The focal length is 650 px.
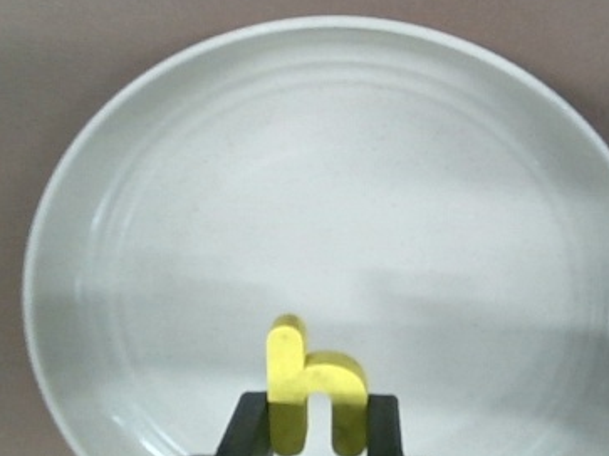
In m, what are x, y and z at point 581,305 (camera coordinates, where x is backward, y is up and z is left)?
(-0.199, -0.025, -0.087)

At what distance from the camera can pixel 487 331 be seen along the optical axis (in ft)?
0.700

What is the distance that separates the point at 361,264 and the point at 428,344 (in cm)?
3.7

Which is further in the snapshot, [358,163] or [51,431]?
[51,431]

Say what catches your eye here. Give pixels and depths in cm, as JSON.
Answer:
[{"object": "beige plate", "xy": [344, 180], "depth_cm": 20.4}]

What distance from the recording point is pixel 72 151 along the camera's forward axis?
0.195m

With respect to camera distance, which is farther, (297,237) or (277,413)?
(297,237)

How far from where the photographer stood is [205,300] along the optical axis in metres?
0.225

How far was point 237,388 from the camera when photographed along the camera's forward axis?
234 millimetres

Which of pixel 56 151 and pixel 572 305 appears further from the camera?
pixel 56 151

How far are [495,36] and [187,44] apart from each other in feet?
0.309

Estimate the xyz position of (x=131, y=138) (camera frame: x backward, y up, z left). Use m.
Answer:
(-0.199, 0.027, 0.052)

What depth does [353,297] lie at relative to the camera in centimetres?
21.7

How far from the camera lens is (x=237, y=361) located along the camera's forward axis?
23.1 cm

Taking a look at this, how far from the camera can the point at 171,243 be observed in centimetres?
21.9

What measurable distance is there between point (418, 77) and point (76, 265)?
0.125 meters

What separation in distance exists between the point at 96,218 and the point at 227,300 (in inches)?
1.96

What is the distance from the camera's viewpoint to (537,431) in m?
0.216
